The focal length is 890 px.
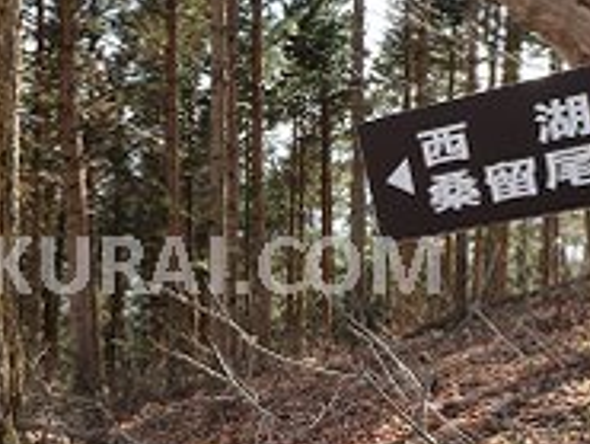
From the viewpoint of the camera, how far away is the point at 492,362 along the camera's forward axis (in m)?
8.14

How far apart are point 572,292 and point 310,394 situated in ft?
16.9

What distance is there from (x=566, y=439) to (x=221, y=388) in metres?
6.40

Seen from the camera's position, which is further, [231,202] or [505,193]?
[231,202]

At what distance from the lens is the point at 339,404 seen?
24.8 feet

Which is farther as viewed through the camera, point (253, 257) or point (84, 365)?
point (253, 257)

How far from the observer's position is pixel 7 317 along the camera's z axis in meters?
5.20

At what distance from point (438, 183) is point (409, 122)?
146 mm

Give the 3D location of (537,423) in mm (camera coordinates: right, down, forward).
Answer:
(1325, 1162, 5395)

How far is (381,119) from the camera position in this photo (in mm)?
2000

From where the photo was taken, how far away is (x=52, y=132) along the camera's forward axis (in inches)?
586

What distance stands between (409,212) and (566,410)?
3.86m

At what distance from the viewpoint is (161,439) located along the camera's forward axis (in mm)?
7774

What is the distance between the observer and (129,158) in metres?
21.0

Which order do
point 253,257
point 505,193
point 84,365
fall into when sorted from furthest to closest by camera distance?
point 253,257 > point 84,365 > point 505,193

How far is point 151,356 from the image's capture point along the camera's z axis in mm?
18772

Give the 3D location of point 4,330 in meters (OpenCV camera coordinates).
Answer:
(-1.77, 0.66, 5.12)

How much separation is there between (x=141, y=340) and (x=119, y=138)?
688cm

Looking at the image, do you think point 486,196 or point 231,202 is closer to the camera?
point 486,196

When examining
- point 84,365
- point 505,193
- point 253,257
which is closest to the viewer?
point 505,193

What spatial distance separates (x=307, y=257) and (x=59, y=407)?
38.4 ft

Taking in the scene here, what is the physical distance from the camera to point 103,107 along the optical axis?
13269 millimetres

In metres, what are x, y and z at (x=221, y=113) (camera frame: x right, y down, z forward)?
(-1.04, -1.41, 11.81)
